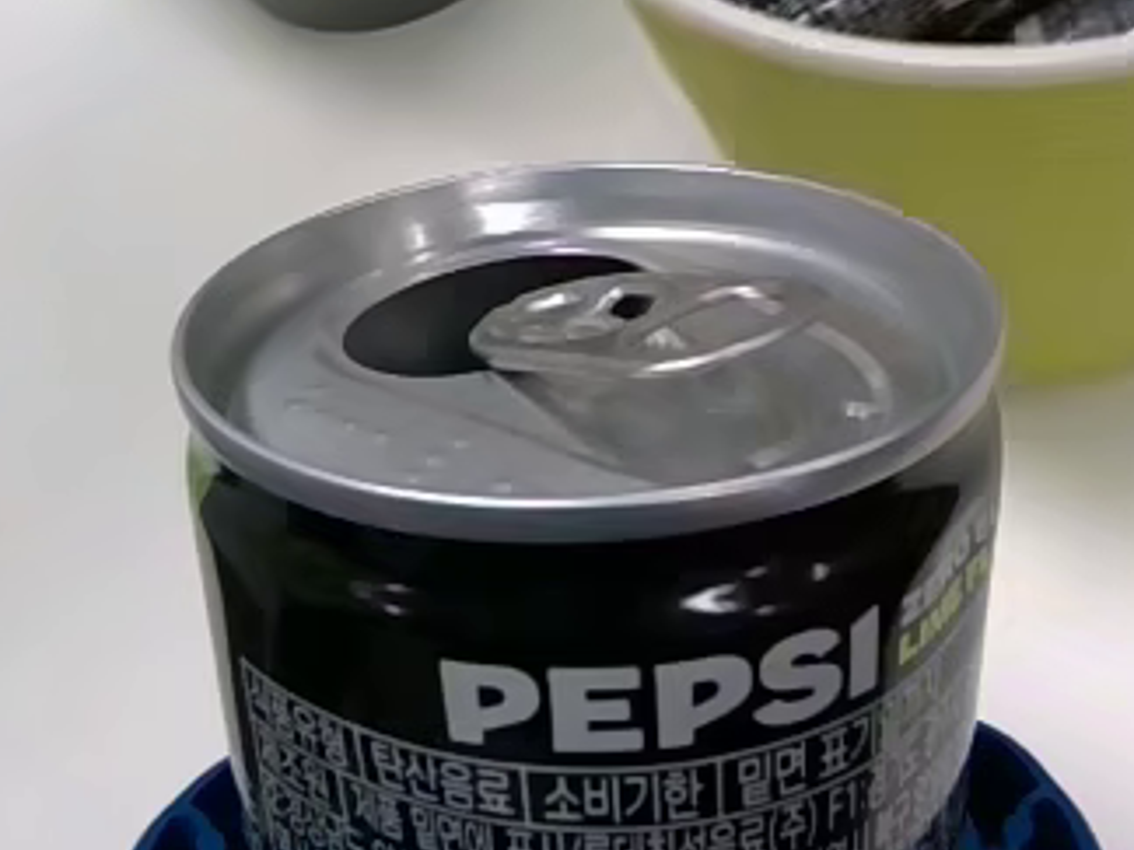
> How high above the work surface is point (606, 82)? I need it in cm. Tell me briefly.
Its height is 0.0 cm.
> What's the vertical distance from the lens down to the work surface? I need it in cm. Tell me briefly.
The camera is at 40.8 cm.
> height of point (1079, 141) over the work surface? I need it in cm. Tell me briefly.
It's 19.8 cm up.
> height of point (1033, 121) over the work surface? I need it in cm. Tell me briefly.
It's 20.9 cm up.
